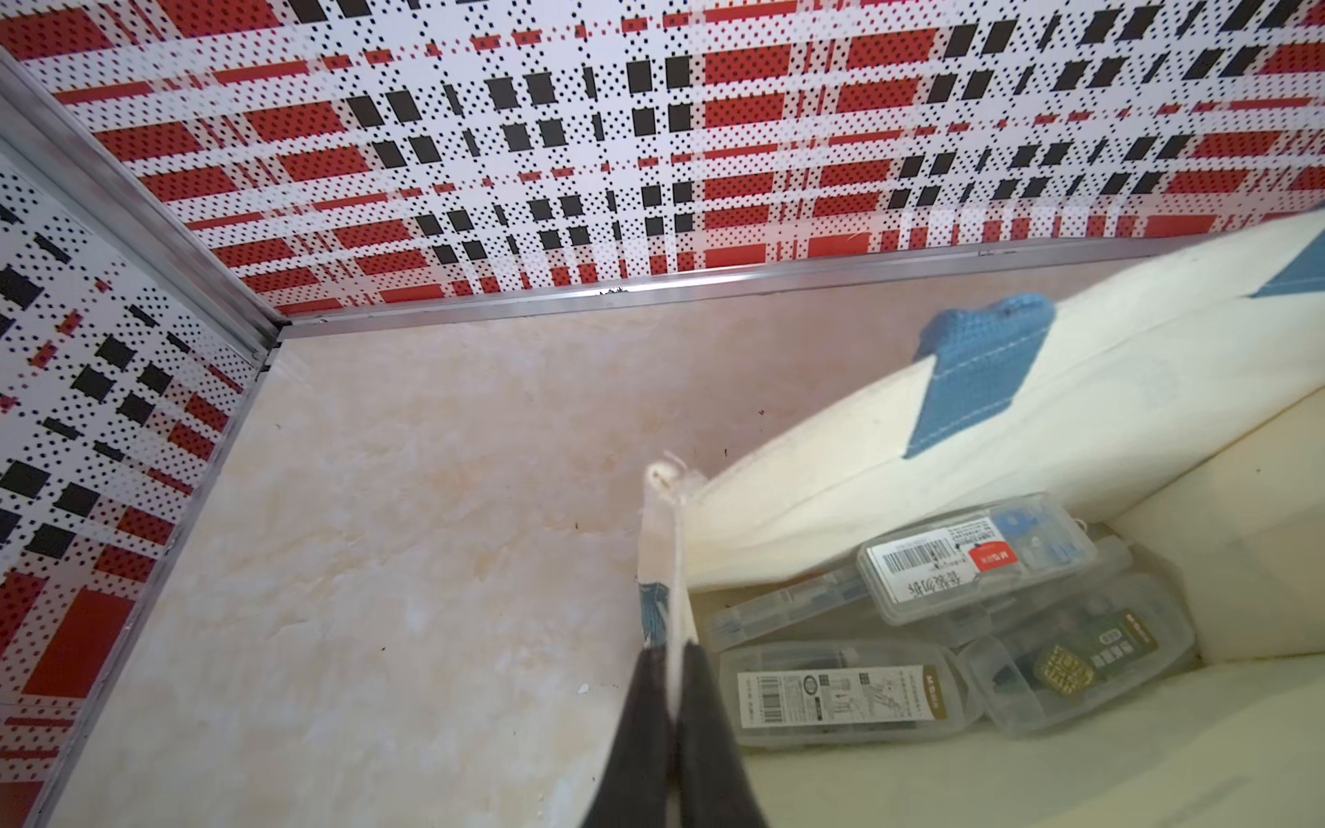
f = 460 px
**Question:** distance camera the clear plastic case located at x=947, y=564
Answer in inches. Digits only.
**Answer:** 9

